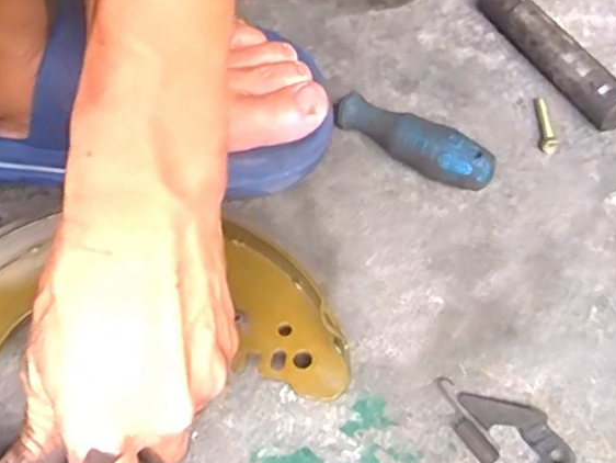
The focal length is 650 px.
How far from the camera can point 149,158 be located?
233mm

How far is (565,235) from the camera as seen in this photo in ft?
1.125

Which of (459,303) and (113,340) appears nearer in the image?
(113,340)

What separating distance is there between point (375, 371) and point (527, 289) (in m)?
0.089

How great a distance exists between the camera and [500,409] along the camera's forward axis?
0.964 ft

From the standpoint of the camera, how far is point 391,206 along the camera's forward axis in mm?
367

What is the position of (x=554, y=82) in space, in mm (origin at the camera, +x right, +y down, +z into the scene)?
(149, -90, 393)

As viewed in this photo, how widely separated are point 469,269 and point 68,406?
0.669 feet

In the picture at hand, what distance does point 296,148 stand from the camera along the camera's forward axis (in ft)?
1.191

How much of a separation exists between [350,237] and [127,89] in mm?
165

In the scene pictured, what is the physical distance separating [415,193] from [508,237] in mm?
56

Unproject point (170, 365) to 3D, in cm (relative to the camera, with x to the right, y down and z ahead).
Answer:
(-5.0, 4.9, 23.7)

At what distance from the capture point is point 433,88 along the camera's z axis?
410mm

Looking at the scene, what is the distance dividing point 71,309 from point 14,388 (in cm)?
12.1

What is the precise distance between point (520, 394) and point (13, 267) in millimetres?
263

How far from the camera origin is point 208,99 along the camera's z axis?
0.243 m

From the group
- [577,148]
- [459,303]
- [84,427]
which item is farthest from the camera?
[577,148]

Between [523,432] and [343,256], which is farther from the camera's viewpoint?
[343,256]

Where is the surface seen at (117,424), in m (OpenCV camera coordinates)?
(-0.067, 0.068, 0.231)

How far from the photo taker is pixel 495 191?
362 millimetres

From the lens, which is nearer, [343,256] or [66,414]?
[66,414]

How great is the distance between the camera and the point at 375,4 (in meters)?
0.454

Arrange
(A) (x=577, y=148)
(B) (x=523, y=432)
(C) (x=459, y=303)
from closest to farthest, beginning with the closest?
(B) (x=523, y=432), (C) (x=459, y=303), (A) (x=577, y=148)
